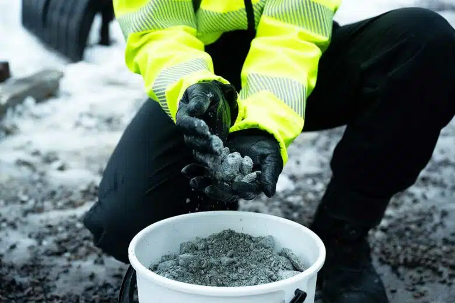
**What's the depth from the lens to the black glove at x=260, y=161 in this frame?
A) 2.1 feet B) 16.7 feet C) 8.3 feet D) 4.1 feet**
D

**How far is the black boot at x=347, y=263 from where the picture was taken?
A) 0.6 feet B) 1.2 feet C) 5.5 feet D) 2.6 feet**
C

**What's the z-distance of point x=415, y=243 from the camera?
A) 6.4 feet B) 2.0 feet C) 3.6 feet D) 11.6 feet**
A

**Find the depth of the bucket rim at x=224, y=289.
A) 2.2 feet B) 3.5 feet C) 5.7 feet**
B

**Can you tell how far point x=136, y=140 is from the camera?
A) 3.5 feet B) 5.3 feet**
B

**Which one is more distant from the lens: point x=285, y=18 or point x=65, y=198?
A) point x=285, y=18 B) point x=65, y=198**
B

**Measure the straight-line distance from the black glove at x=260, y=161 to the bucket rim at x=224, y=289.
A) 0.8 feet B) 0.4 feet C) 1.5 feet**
A

